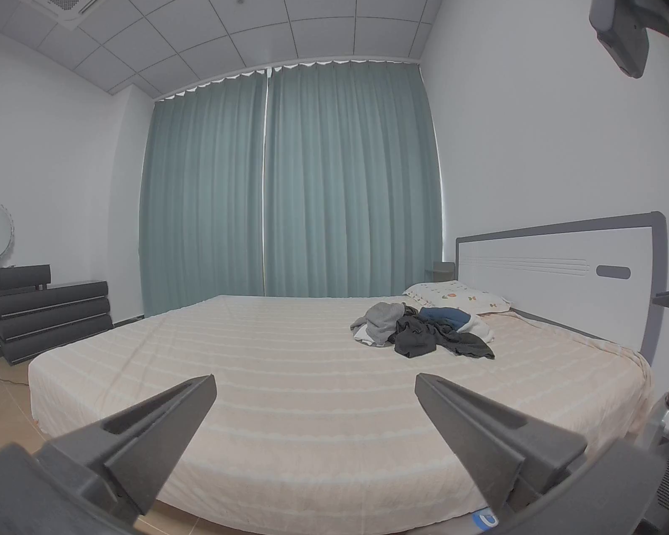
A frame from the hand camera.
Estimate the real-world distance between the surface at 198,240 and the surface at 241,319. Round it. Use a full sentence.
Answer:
Going straight from the surface at 198,240 to the surface at 241,319 covers 1.4 m.
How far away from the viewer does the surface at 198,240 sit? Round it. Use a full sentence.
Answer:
The camera is separated from the surface at 198,240 by 2.0 m.
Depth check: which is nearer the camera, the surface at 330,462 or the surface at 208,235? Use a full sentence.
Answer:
Out of the surface at 330,462 and the surface at 208,235, closest to the camera is the surface at 330,462.
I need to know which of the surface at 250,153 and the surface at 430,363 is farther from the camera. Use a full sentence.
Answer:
Ranking the surface at 250,153 and the surface at 430,363 by depth, the farther comes out as the surface at 250,153.
